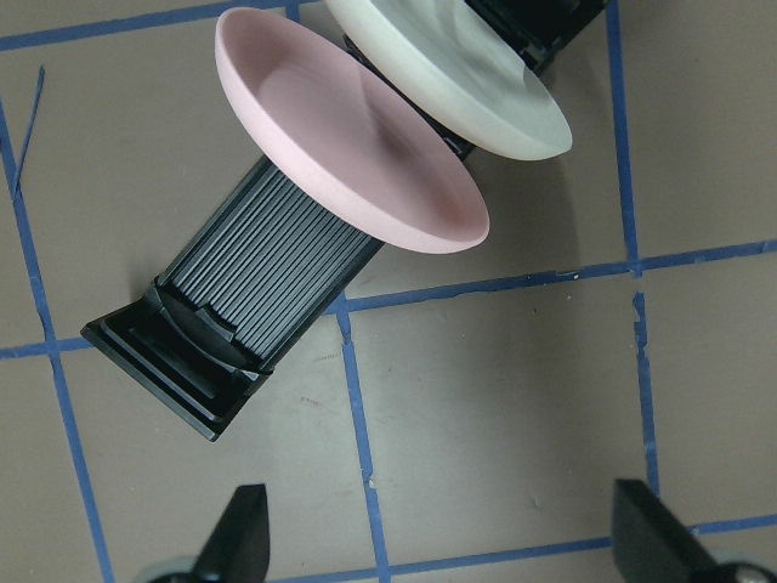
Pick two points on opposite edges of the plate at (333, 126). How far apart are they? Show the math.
Actual size: about 17.3 cm
Edges: (217, 26), (469, 246)
Size in the image = sqrt((469 - 217)^2 + (246 - 26)^2) = 335 px
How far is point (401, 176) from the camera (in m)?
0.377
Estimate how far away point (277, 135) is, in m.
0.255
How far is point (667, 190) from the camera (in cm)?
44.3
